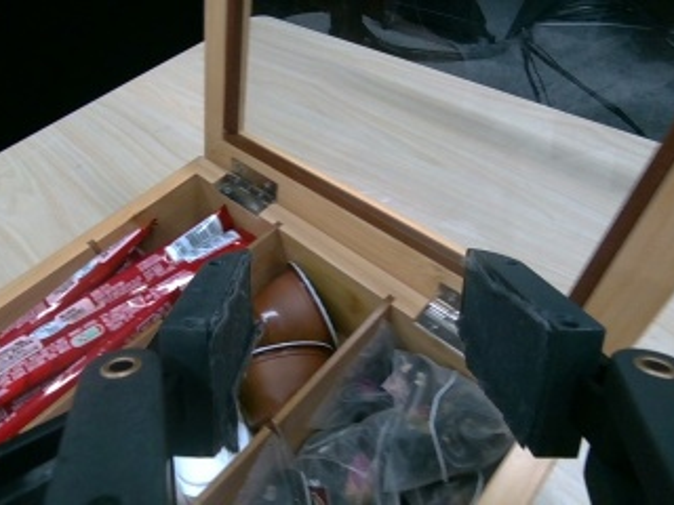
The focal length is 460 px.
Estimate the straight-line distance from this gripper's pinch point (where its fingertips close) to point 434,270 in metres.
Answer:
0.085

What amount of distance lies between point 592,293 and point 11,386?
21.7cm

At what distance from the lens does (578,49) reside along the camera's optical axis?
5.250 ft

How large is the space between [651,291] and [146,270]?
20.9 centimetres

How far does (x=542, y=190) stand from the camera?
0.332 metres

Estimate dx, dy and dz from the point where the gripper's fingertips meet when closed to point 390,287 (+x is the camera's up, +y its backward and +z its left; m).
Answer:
(-0.009, -0.085, -0.019)

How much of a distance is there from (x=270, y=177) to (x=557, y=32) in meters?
1.840

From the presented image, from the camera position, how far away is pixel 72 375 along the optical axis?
18.0 centimetres

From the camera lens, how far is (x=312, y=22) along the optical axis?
5.286 feet

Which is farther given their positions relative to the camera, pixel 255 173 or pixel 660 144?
pixel 255 173

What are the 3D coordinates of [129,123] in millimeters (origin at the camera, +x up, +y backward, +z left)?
(125, -431, 200)

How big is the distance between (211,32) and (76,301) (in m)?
0.149

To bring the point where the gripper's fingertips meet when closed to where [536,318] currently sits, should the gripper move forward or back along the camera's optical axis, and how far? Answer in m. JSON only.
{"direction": "back", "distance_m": 0.042}

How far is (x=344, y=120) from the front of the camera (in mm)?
404

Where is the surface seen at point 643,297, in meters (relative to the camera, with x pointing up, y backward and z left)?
(-0.014, -0.142, -0.093)

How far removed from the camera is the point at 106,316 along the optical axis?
19.9cm

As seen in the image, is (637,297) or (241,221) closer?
(637,297)

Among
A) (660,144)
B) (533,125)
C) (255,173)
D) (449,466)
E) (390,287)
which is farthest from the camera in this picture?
(533,125)

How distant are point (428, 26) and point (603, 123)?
709 mm

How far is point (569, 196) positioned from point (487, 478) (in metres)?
0.228

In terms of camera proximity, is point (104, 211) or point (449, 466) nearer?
point (449, 466)

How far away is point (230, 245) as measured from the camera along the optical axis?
0.791 feet

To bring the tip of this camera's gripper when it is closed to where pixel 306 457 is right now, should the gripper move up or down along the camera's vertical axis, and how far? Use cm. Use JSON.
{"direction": "down", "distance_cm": 6.9}

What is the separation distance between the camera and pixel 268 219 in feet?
0.752

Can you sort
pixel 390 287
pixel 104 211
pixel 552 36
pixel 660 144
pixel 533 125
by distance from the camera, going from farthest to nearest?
pixel 552 36, pixel 533 125, pixel 104 211, pixel 390 287, pixel 660 144

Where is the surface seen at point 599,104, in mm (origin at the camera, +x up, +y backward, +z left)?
(447, -1402, -786)

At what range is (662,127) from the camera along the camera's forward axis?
1.310 metres
